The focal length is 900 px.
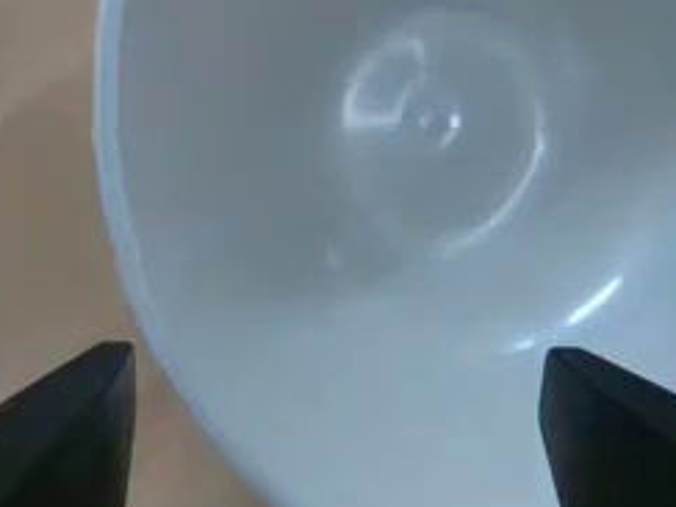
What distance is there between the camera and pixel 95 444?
8.6 centimetres

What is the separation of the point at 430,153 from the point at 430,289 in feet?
0.096

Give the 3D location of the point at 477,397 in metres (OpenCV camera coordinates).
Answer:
(0.027, 0.028, 0.179)

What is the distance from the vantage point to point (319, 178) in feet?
0.605

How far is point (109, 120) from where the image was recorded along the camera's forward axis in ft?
0.364

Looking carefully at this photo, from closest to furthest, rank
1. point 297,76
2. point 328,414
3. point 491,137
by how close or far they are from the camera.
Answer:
point 328,414 → point 297,76 → point 491,137

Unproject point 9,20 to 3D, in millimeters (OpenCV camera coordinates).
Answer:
(-66, -47, 175)

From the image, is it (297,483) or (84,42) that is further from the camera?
(84,42)

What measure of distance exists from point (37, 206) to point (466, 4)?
0.324 ft

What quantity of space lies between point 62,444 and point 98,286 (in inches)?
4.47

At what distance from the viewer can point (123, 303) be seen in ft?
0.617

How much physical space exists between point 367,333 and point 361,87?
0.051 metres

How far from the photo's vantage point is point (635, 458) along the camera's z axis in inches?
3.45

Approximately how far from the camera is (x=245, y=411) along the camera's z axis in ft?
0.420

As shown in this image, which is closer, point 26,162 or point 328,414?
point 328,414

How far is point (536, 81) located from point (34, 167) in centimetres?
10.8

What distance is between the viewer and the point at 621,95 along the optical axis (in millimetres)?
194

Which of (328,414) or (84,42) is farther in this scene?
(84,42)

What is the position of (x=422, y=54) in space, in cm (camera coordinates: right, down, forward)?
(1.8, -4.2, 19.1)

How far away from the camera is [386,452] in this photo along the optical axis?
0.151 meters

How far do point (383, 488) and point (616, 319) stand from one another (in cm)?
7.4

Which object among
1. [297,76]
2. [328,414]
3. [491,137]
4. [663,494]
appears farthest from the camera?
[491,137]

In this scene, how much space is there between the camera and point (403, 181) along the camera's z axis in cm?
19.4
